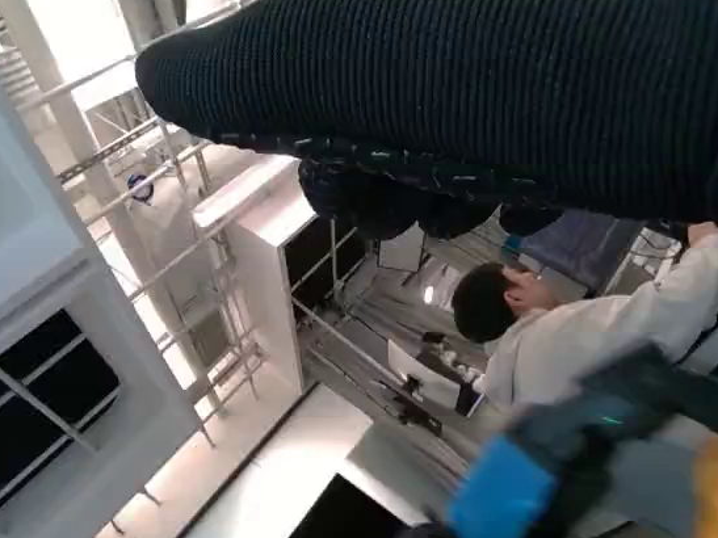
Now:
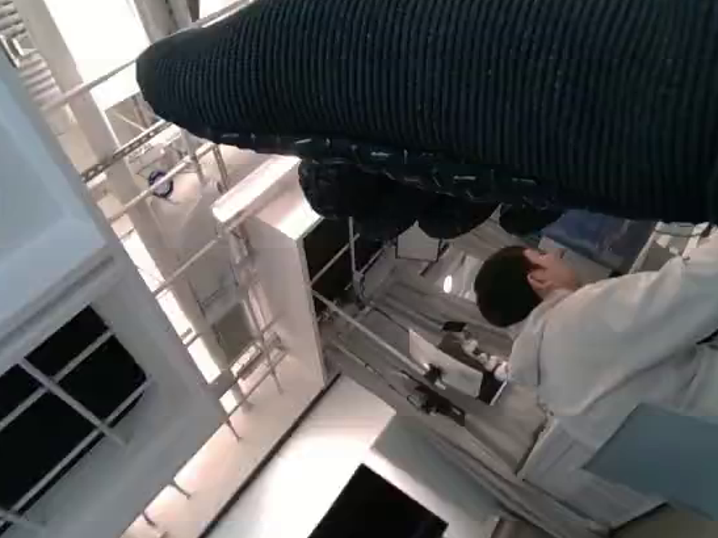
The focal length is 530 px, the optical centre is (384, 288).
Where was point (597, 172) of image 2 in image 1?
on the gripper
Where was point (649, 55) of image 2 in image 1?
on the gripper
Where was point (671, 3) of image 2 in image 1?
on the gripper
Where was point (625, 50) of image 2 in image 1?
on the gripper
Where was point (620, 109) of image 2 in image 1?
on the gripper
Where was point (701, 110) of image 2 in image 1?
on the gripper
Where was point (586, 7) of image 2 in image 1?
on the gripper
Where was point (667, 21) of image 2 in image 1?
on the gripper
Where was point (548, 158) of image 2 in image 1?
on the gripper
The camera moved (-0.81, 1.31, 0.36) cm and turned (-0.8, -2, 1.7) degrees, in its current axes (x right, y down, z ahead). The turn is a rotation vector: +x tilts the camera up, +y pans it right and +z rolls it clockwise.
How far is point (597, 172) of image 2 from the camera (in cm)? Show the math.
In image 1: it moves with the camera, so can't triangulate
Estimated depth ≈ 6.3 cm
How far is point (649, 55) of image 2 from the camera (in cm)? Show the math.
In image 1: it moves with the camera, so can't triangulate
Estimated depth ≈ 5.6 cm
